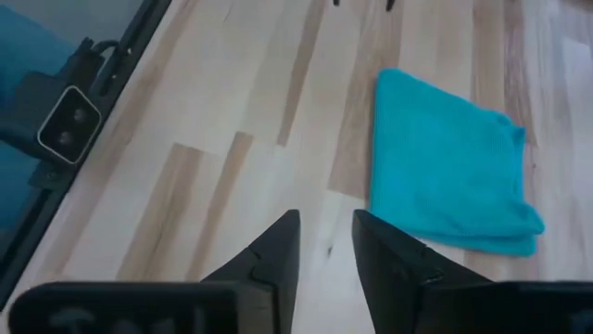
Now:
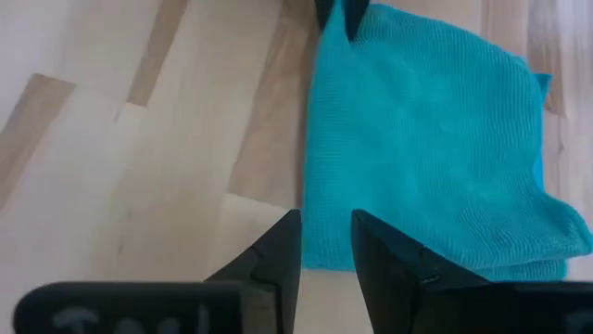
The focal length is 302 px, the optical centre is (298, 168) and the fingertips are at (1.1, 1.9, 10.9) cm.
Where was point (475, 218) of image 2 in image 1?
[472, 207]
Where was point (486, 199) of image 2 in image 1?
[479, 196]
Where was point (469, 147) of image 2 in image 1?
[466, 165]
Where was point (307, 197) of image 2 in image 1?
[372, 192]
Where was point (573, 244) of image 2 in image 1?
[531, 226]
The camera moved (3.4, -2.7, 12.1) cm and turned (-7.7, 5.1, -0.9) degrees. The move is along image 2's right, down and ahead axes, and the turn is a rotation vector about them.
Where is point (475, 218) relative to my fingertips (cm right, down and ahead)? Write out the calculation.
Same point in image 1: (472, 207)
Lens distortion: small
With the camera's turn undone = (472, 207) rotated by (7.7, -5.1, 0.9) degrees = (436, 168)
Disparity in y = 168 - 218 = -50 px
Pixels from centre = 168 - 168 = 0 px
Depth = (focal length * move down - pixels from centre * move ahead) / disparity = (302 * (-2.7) - 0 * 12.1) / (-50) = (-815.4 - 0) / (-50) = -815.4 / (-50) = 16.3 cm
Right of the camera = (x - centre x) * depth / focal length = (475 - 298) * 16.3 / 302 = 9.6 cm
Down from the camera = (y - centre y) * depth / focal length = (218 - 168) * 16.3 / 302 = 2.7 cm
Offset = (right, down, depth) - fingertips = (9.6, 2.7, 16.3) - (1.1, 1.9, 10.9) = (8.5, 0.8, 5.4) cm
If I closed now, would that point be between the fingertips? no
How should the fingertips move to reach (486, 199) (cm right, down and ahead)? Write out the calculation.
Same point in image 1: (479, 196)
Lens distortion: small
With the camera's turn undone = (479, 196) rotated by (7.7, -5.1, 0.9) degrees = (443, 157)
Disparity in x = 443 - 486 = -43 px
Pixels from centre = 443 - 298 = 145 px
Depth = (focal length * move right - pixels from centre * move ahead) / disparity = (302 * 3.4 - 145 * 12.1) / (-43) = (1026.8 - 1754.5) / (-43) = -727.7 / (-43) = 16.9 cm
Right of the camera = (x - centre x) * depth / focal length = (486 - 298) * 16.9 / 302 = 10.5 cm
Down from the camera = (y - centre y) * depth / focal length = (199 - 168) * 16.9 / 302 = 1.7 cm
Offset = (right, down, depth) - fingertips = (10.5, 1.7, 16.9) - (1.1, 1.9, 10.9) = (9.4, -0.2, 6.0) cm
If I closed now, would that point be between the fingertips? no
